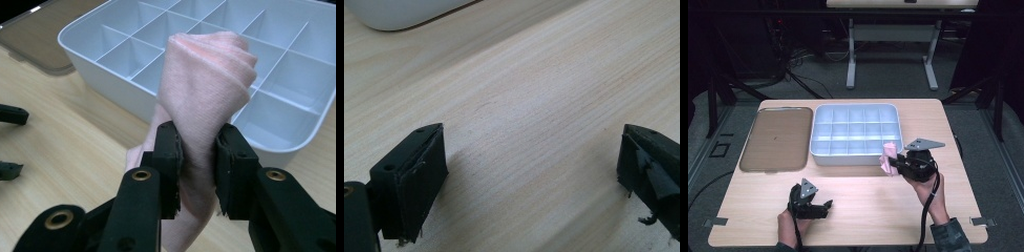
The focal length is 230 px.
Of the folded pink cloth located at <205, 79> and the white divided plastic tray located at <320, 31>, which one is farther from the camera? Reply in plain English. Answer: The white divided plastic tray is the more distant one.
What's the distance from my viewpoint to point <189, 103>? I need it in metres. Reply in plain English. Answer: The depth is 0.09 meters.
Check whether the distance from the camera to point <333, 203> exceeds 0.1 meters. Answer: yep
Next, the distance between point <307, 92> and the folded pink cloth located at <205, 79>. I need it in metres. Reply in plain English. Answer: Best guess: 0.25 meters.
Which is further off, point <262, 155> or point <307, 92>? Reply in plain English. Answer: I'd go with point <307, 92>.
